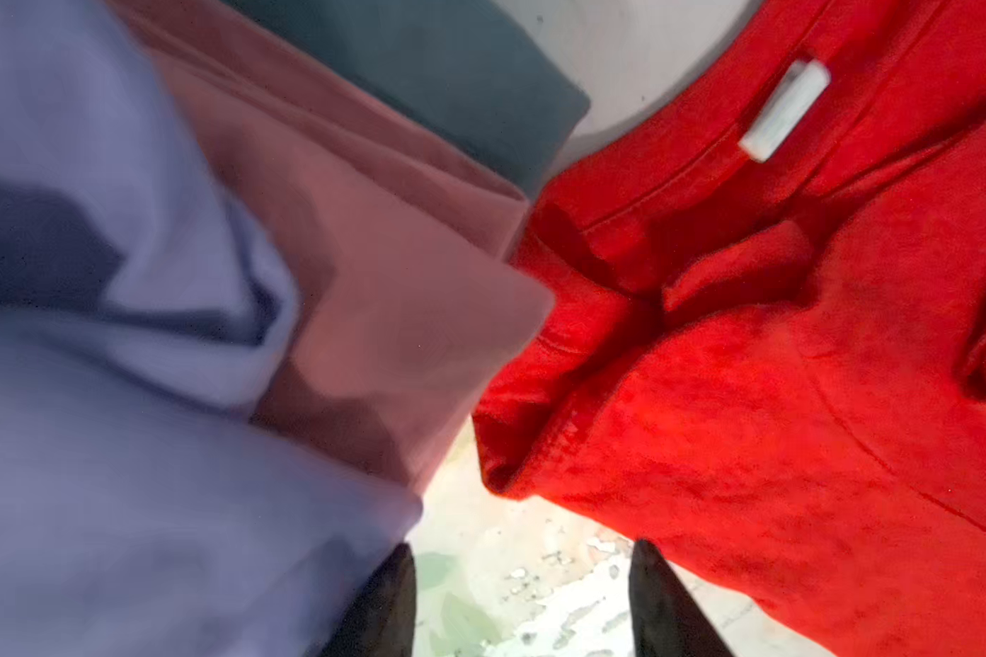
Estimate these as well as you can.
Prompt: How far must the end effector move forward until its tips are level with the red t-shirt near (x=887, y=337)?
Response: 2.5 inches

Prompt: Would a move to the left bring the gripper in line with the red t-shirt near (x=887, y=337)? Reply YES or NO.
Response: NO

